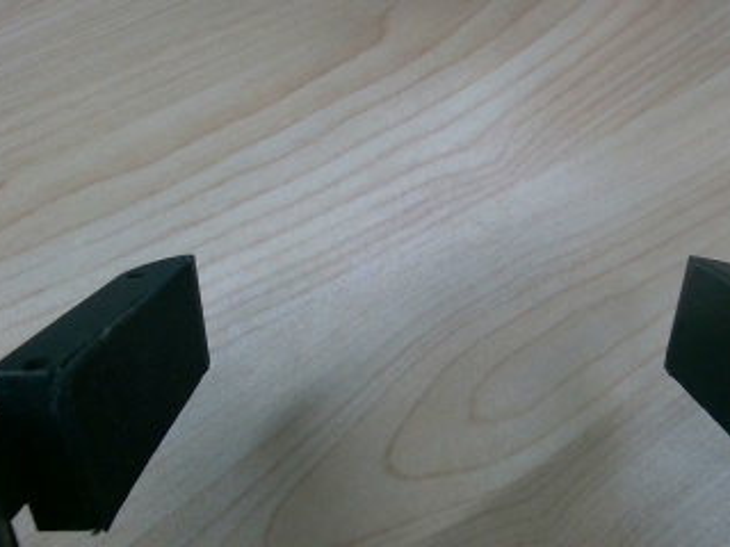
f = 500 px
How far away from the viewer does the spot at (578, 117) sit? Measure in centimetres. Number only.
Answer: 19.2
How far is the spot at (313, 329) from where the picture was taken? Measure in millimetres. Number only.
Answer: 171
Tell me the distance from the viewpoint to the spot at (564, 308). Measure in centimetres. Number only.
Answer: 16.6
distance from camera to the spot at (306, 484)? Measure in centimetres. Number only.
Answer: 15.6
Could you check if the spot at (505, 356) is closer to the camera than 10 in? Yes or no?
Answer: yes
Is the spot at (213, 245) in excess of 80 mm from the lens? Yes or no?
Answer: yes
